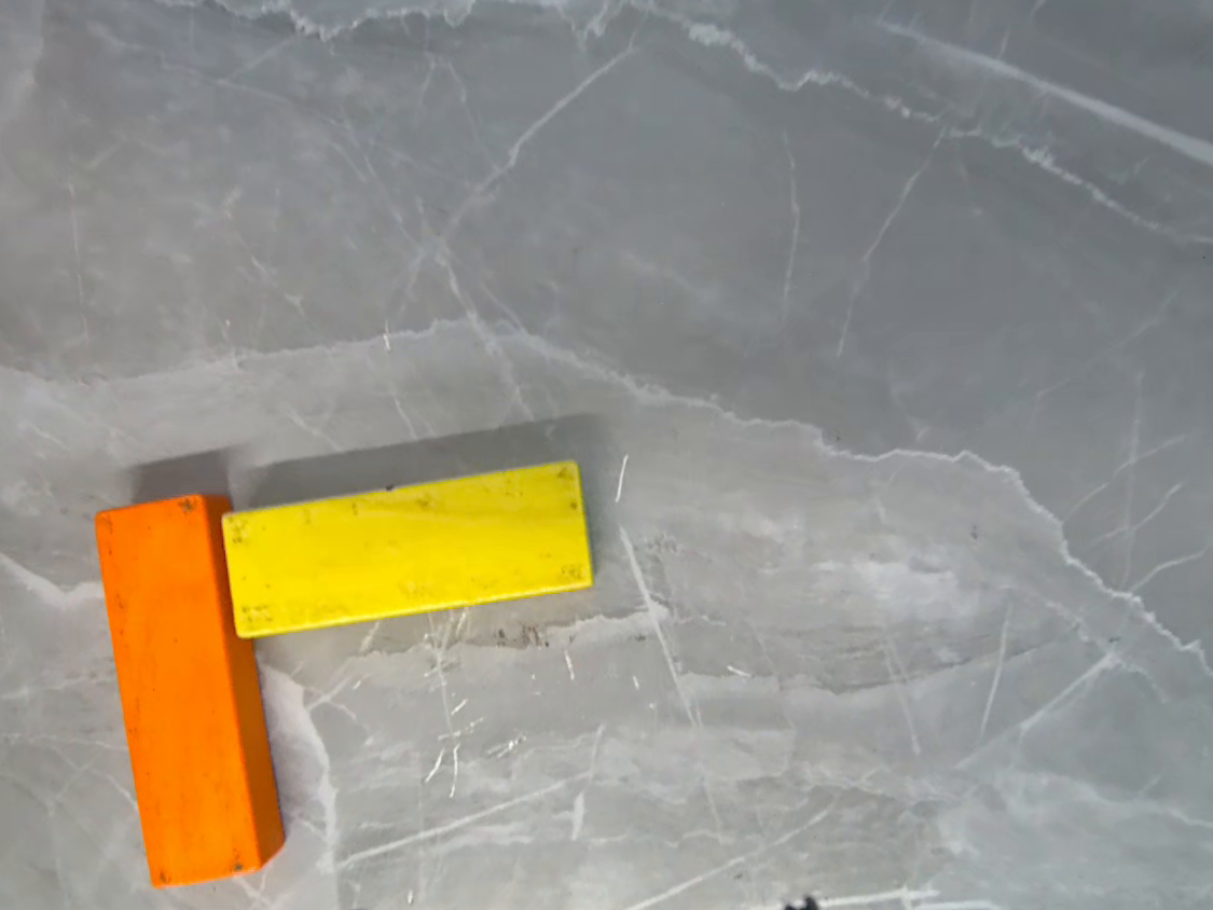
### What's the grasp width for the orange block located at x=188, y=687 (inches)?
Approx. 1.3 inches.

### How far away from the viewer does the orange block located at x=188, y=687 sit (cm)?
Approx. 18.1 centimeters.

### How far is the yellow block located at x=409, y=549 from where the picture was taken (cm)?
Approx. 17.8 centimeters.

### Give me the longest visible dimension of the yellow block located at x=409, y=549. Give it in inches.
Approx. 3.5 inches.

